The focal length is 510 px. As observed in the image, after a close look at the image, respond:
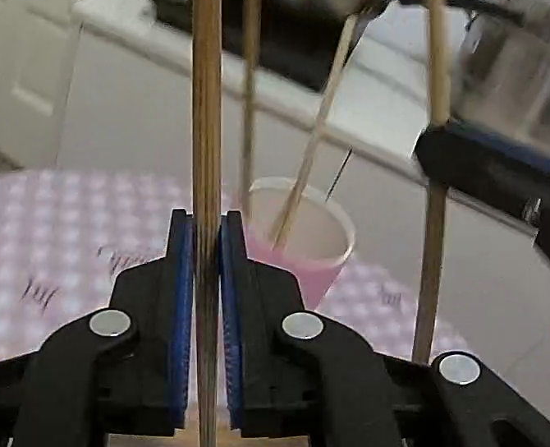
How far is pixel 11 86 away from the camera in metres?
1.279

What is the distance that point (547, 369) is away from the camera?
2.166ft

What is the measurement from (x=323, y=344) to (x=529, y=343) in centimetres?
67.9

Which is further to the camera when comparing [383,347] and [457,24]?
[457,24]

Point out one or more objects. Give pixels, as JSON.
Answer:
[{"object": "upright chopstick", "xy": [208, 54]}]

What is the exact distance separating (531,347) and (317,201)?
48.9cm

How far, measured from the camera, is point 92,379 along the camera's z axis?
6.9 cm

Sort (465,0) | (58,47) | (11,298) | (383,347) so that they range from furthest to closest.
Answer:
(58,47) > (465,0) > (383,347) > (11,298)

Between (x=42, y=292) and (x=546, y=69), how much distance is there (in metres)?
0.631

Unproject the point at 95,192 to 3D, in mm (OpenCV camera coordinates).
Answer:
(-155, -24, 425)

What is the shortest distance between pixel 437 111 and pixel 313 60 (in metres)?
0.474

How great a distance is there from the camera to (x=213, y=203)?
0.123m

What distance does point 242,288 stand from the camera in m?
0.093

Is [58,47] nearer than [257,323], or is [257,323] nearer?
[257,323]

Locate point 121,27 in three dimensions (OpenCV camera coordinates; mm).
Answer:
(-188, -238, 571)

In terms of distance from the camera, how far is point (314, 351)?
7.8 cm

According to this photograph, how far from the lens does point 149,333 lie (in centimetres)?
8.2

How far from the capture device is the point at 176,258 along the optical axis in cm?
9.8
